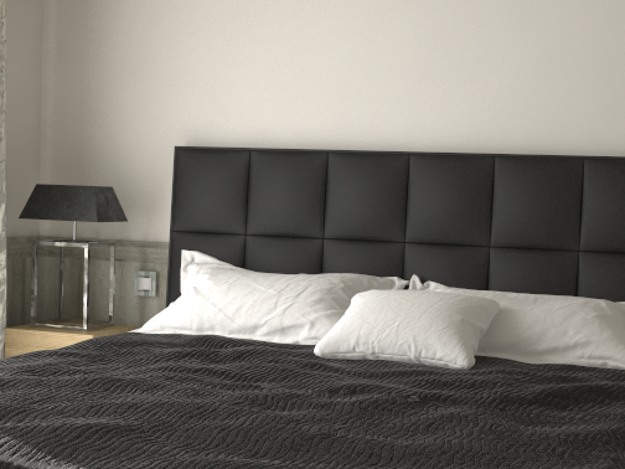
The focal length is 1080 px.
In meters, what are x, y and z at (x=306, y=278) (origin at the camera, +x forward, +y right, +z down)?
(4.80, -0.02, 0.20)

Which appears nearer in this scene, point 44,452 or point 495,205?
point 44,452

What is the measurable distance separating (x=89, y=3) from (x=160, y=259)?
137 cm

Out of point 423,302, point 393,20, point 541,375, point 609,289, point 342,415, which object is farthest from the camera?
point 393,20

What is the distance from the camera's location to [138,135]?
559 centimetres

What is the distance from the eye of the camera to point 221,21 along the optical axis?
543cm

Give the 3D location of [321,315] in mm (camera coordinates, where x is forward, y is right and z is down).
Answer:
(4577, 40, 345)

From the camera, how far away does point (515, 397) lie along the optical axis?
11.0ft

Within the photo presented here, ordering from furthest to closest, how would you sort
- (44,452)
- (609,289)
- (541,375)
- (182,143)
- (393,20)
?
(182,143), (393,20), (609,289), (541,375), (44,452)

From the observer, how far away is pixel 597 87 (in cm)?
484

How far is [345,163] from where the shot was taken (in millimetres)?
5120

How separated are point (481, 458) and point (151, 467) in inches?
31.1

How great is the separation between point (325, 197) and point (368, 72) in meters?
0.63

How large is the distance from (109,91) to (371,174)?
1509 millimetres

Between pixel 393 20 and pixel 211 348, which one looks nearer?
pixel 211 348

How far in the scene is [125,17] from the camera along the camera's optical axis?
5.60 m

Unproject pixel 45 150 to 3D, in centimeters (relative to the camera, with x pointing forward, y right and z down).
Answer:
(577, -140, -44)

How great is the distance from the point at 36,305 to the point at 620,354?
3.14m

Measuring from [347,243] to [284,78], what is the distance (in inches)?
34.9

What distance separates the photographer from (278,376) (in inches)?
145

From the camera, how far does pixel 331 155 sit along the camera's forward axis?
5154 millimetres

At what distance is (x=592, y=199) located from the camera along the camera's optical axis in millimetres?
4735

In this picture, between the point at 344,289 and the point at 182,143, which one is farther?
the point at 182,143
